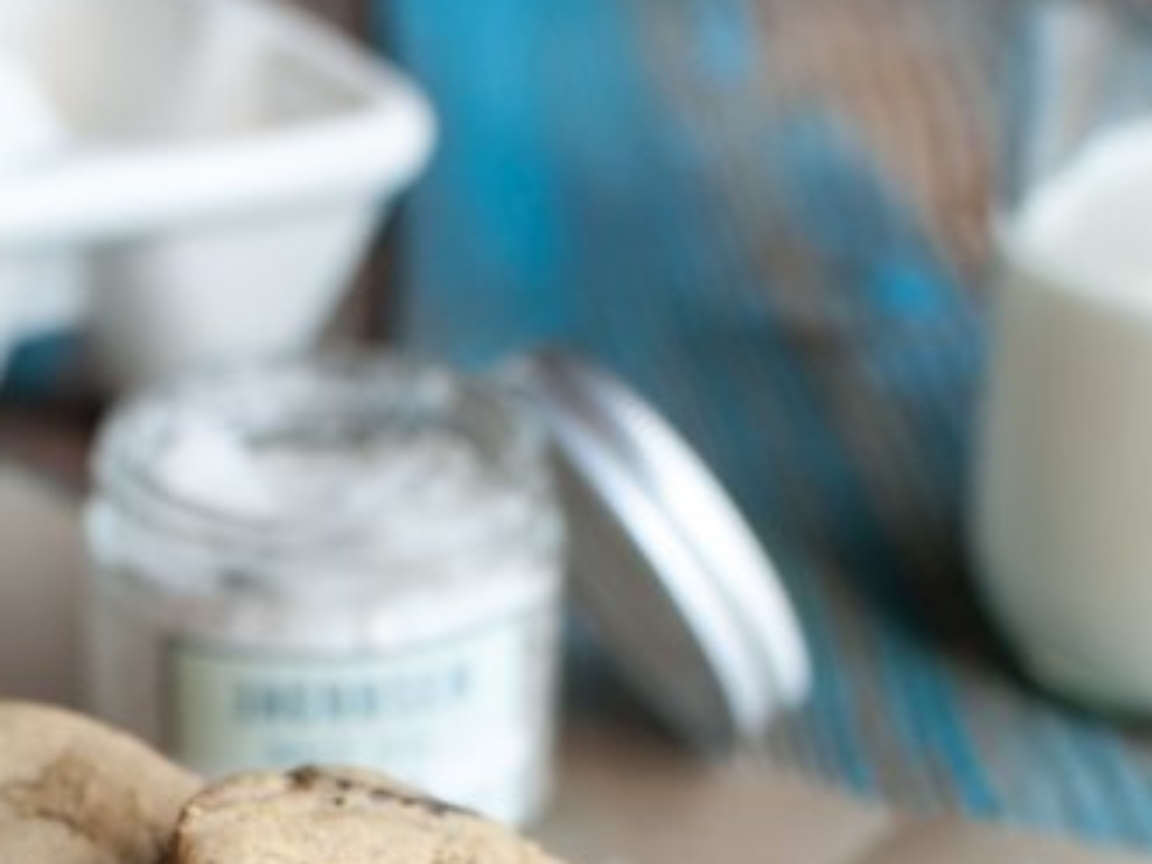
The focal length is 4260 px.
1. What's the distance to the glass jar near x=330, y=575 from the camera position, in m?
approx. 0.519 m
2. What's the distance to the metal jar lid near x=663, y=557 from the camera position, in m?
approx. 0.553 m
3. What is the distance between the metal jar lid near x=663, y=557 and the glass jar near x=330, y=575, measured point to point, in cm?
approx. 5.6 cm
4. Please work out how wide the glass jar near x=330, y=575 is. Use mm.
approx. 62 mm
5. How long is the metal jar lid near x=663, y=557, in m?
approx. 0.057 m
